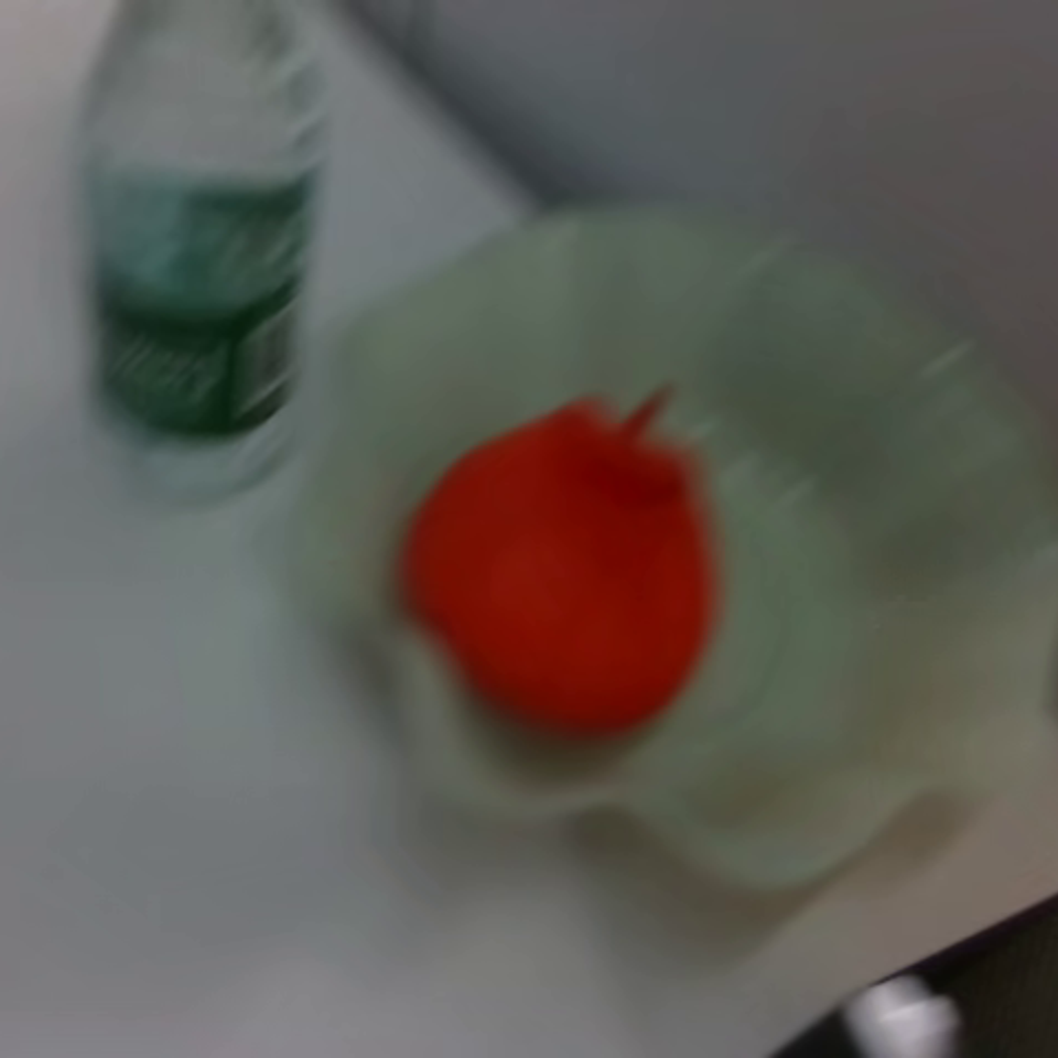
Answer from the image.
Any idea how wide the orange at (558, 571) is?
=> 8.4 centimeters.
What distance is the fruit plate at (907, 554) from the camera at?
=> 40.8 centimeters.
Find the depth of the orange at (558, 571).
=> 34.1 centimeters.
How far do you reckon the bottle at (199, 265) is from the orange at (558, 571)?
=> 11.8 centimeters.
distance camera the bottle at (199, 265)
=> 32.9 centimeters.
